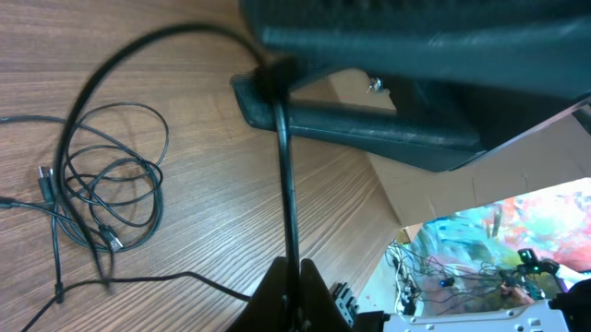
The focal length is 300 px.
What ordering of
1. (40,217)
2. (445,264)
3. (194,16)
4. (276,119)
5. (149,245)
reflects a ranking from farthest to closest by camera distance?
1. (445,264)
2. (194,16)
3. (149,245)
4. (40,217)
5. (276,119)

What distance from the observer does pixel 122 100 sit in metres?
0.416

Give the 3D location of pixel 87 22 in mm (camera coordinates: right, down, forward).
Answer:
(-295, -204, 418)

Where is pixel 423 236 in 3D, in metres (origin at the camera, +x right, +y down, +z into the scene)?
(0.948, 0.519, 2.221)

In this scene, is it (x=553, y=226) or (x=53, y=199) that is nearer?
(x=53, y=199)

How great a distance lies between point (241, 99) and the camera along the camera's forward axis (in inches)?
3.22

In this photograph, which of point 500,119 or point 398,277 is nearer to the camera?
point 500,119

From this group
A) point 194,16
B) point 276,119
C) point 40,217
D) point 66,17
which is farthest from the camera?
point 194,16

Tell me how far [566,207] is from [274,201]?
6.460ft

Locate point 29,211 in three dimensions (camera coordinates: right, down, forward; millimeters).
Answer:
(-273, 46, 303)

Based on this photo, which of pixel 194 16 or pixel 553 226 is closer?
pixel 194 16

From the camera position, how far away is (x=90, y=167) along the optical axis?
0.357 metres

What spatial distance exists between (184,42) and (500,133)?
560 millimetres

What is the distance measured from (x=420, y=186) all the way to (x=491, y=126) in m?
0.814

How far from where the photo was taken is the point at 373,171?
0.905 meters

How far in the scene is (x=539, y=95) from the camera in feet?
0.254

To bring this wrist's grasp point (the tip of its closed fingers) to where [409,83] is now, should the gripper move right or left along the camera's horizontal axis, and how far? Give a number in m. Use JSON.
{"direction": "right", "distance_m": 0.039}

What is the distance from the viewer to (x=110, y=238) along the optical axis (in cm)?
34.5

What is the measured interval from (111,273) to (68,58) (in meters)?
0.279

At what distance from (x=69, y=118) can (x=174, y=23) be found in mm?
272

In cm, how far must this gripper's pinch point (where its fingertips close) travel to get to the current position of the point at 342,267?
57.8

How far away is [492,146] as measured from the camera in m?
0.094

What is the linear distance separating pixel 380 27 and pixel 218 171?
462mm

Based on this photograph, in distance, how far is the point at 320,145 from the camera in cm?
74.5

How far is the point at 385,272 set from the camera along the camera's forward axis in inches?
82.64

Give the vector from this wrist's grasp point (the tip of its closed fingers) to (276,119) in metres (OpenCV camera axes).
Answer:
(-0.004, -0.046, -0.015)

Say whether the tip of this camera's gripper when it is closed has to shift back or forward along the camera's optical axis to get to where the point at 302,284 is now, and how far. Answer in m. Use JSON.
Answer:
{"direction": "back", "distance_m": 0.022}
